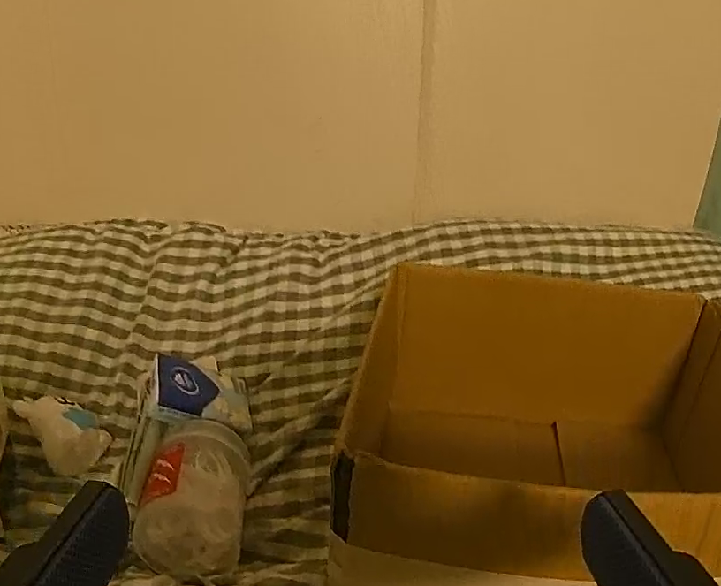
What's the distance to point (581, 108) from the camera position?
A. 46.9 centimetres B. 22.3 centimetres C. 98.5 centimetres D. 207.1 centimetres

A. 46.9 centimetres

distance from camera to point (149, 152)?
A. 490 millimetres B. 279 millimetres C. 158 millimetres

A. 490 millimetres

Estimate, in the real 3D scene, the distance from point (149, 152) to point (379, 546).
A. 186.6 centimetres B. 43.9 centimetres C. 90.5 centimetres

B. 43.9 centimetres

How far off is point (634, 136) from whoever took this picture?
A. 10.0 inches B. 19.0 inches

B. 19.0 inches

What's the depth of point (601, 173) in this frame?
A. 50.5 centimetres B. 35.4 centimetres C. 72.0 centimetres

A. 50.5 centimetres

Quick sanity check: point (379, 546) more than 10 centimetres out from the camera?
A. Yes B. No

A. Yes

